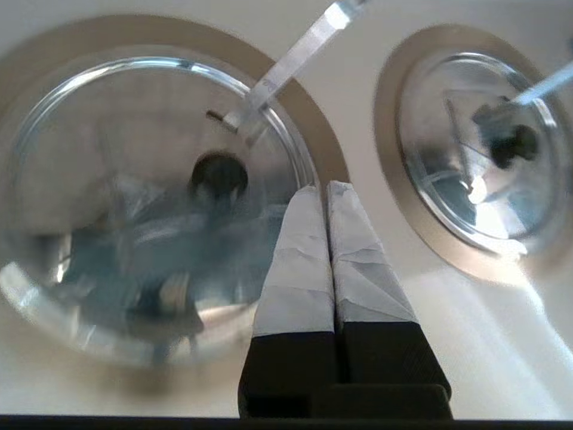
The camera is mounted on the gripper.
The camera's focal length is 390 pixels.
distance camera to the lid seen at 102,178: 0.294 meters.
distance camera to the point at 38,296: 0.264 meters.
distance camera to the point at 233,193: 0.325 meters.
